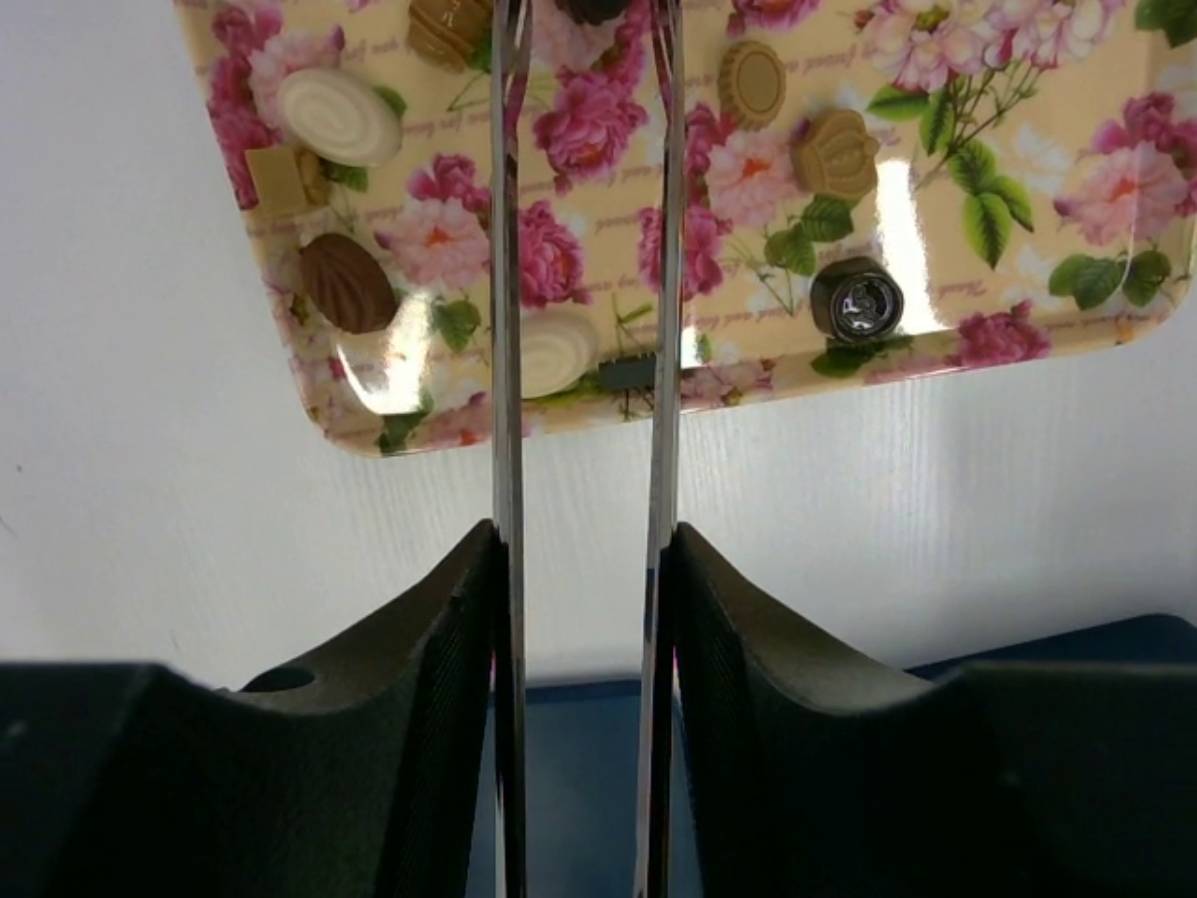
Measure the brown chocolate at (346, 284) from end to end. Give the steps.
Actual size ≈ 3.5 cm
Endpoints: (311, 243), (384, 329)
Apparent size = √((384 - 311)² + (329 - 243)²) = 113 px
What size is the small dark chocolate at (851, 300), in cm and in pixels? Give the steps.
Actual size ≈ 2.9 cm
Endpoints: (810, 300), (902, 300)
Apparent size = 902 - 810 = 92 px
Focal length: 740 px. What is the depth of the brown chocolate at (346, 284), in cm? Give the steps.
Distance = focal length · actual size / apparent size = 740 · 3.5 / 113 = 22.9 cm
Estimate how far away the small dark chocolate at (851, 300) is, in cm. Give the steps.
Distance = focal length · actual size / apparent size = 740 · 2.9 / 92 = 23.3 cm
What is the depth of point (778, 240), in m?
0.241
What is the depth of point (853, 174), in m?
0.218
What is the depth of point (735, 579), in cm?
11.1
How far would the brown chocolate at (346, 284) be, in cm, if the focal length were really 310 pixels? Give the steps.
Distance = focal length · actual size / apparent size = 310 · 3.5 / 113 = 9.6 cm
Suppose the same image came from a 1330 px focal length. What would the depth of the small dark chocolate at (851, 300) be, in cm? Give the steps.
Distance = focal length · actual size / apparent size = 1330 · 2.9 / 92 = 41.9 cm
